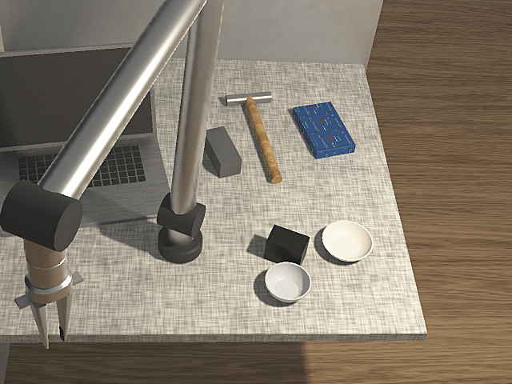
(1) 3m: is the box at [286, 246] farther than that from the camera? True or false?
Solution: false
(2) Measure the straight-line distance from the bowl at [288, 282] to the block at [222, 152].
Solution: 0.35m
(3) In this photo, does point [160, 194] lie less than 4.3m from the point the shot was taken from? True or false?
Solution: true
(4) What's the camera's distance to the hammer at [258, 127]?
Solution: 1.95m
